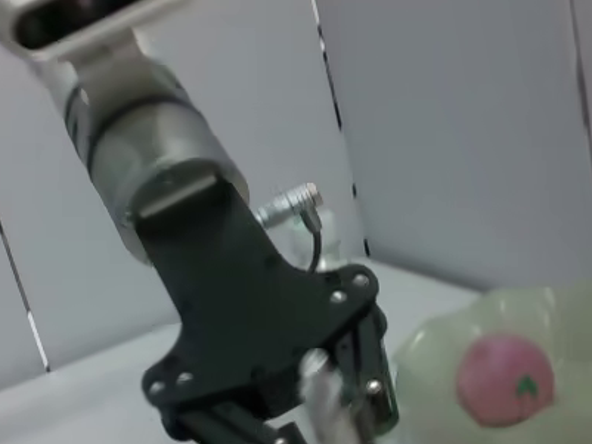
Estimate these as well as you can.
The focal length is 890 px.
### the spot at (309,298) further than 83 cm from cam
no

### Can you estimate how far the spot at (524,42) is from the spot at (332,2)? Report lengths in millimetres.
roughly 303 mm

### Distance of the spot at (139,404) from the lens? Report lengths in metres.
roughly 0.806 m

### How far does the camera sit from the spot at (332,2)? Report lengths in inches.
roughly 38.5 in

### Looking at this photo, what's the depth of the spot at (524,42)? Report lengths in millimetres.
roughly 726 mm

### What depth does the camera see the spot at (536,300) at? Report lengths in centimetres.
roughly 70.1 cm

